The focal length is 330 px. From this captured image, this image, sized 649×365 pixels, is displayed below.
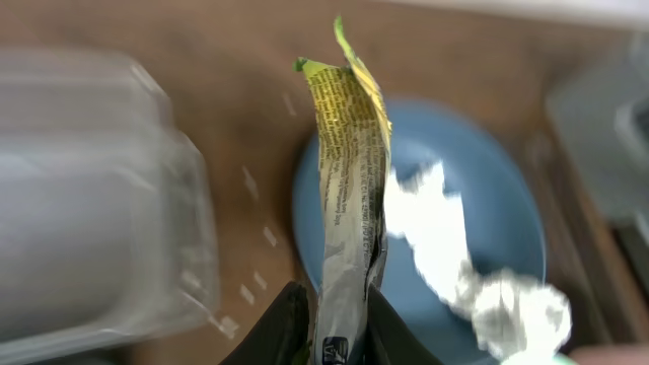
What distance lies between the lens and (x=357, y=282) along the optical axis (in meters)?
0.080

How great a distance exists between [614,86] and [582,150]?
0.231ft

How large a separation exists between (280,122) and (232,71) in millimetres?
70

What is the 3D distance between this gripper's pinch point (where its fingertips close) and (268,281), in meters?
0.164

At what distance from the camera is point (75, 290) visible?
0.212 m

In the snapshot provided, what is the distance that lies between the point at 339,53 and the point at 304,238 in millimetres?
231

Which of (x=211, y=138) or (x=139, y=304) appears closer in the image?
(x=139, y=304)

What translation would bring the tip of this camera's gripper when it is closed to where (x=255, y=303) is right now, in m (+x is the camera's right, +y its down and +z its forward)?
(-0.052, 0.054, 0.144)

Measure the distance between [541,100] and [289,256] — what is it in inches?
14.96

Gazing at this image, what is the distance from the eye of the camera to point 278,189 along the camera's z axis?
0.279 m

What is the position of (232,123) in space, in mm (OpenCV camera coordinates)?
(-84, -53, 293)

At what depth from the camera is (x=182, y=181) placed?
257mm

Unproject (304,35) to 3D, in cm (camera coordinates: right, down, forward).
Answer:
(-2.4, -16.0, 35.8)

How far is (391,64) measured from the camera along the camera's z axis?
375 millimetres

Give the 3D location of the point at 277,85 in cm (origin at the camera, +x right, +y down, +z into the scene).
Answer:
(-4.9, -9.5, 32.2)

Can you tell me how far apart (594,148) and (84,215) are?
484mm

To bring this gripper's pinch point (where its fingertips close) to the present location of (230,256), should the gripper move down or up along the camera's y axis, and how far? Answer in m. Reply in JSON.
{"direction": "down", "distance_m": 0.021}

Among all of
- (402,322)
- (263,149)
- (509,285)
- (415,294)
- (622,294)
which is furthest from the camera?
(622,294)

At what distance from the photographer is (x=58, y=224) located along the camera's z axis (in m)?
0.225

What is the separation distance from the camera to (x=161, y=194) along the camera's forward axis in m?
0.249

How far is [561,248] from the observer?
1.082 ft

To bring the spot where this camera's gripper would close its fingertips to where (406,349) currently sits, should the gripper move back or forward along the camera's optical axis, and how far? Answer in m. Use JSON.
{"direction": "back", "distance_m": 0.038}

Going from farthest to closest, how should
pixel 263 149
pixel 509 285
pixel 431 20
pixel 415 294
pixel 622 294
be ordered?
pixel 431 20, pixel 622 294, pixel 263 149, pixel 415 294, pixel 509 285

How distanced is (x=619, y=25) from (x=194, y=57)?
679mm

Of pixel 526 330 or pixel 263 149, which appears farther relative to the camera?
pixel 263 149

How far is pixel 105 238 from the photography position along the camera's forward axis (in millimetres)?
229

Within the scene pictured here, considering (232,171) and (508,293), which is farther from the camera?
(232,171)
